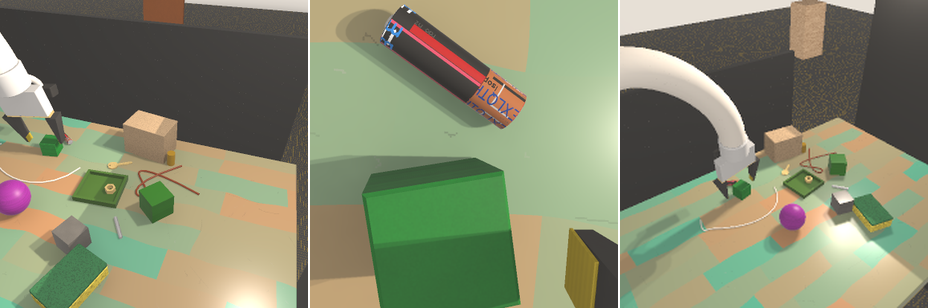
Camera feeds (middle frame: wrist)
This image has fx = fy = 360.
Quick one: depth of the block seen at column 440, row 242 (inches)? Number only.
3.7
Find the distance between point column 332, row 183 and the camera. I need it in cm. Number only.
12.4
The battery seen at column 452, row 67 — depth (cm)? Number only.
11.3
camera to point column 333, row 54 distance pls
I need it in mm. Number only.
120
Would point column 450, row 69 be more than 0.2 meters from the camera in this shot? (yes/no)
No.
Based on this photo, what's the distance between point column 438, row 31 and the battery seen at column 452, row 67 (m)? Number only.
0.013
